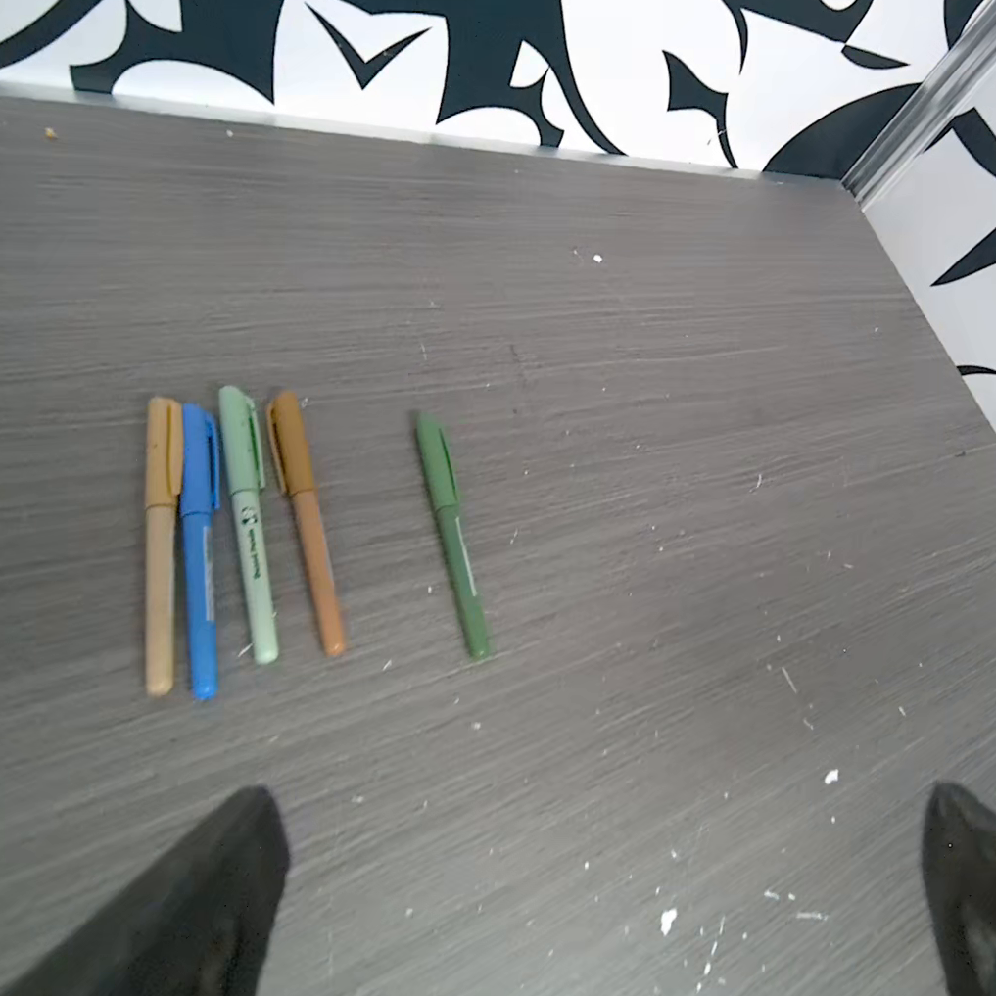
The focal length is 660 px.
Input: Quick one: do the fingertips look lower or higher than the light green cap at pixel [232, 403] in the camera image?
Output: lower
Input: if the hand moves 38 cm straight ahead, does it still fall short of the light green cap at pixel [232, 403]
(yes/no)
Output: no
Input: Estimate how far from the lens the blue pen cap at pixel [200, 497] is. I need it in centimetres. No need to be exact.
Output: 32 cm
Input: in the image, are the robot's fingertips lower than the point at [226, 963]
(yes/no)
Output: no
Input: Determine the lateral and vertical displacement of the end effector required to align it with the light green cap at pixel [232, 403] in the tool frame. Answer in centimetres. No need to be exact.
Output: left 19 cm; down 5 cm
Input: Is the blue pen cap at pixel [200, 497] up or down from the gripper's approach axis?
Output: down
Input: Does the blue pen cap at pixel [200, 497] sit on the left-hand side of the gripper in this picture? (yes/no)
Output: yes
